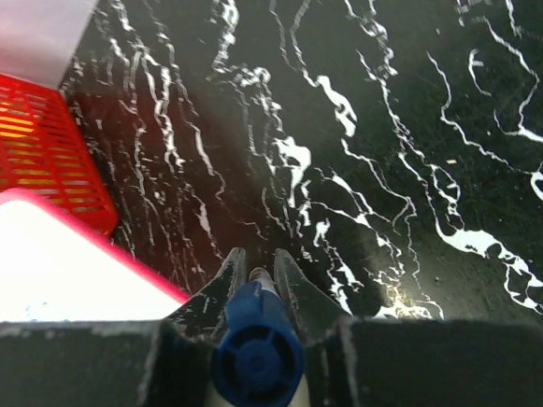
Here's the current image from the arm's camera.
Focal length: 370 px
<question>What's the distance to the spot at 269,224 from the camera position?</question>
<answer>Looks like 32.0 cm.</answer>
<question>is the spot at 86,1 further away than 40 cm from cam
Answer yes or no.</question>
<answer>Yes</answer>
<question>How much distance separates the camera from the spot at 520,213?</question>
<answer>Roughly 20.5 cm from the viewpoint.</answer>
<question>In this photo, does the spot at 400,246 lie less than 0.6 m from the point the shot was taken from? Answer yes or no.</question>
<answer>Yes</answer>
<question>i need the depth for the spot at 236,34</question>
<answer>Looks like 33.3 cm.</answer>
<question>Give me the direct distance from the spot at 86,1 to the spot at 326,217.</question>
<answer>I get 44.8 cm.</answer>
